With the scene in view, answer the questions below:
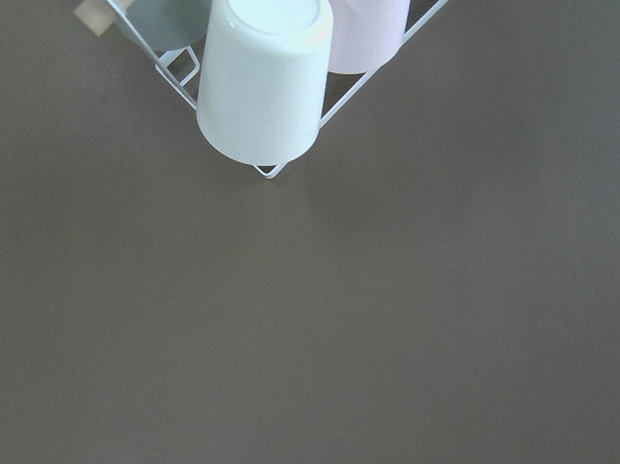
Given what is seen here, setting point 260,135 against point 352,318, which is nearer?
point 260,135

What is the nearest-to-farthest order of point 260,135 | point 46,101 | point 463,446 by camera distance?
point 260,135, point 463,446, point 46,101

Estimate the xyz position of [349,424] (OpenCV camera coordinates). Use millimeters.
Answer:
(30, 147, 345)

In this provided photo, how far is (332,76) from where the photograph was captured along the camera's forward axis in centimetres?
36.7

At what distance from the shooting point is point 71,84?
38.1 centimetres

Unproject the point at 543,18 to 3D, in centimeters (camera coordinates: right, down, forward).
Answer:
(18.5, -17.0, 36.0)

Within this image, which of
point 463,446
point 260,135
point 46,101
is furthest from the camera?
point 46,101

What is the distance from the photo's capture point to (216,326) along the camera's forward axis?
35.8 centimetres

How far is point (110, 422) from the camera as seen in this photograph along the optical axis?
357 mm

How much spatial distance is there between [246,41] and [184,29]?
0.274 ft

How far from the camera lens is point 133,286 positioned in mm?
364

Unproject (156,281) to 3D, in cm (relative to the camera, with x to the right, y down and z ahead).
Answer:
(-12.2, 4.0, 36.3)

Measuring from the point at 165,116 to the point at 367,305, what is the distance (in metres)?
0.223

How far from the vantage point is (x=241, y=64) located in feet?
0.727

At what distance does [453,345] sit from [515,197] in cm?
12.3

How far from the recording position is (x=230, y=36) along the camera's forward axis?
213 millimetres

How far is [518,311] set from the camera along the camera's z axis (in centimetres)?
34.4

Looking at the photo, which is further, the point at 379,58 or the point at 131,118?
the point at 131,118

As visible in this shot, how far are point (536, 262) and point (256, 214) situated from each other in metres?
0.218

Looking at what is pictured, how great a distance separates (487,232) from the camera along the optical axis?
35.0 centimetres

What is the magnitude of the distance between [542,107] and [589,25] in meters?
0.077

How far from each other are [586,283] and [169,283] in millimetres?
321
